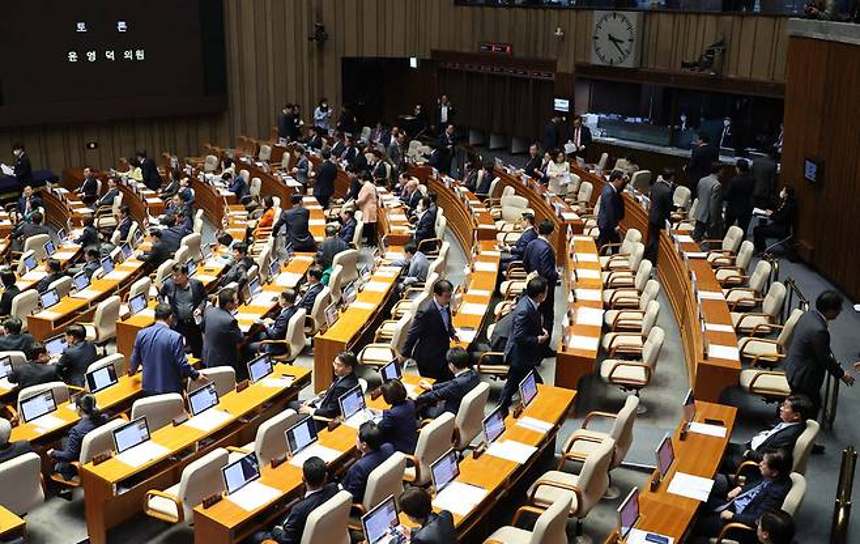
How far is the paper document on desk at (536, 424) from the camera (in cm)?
792.2
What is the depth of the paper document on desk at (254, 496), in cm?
687.1
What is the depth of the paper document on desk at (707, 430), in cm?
772.5
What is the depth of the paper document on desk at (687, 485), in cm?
685.9
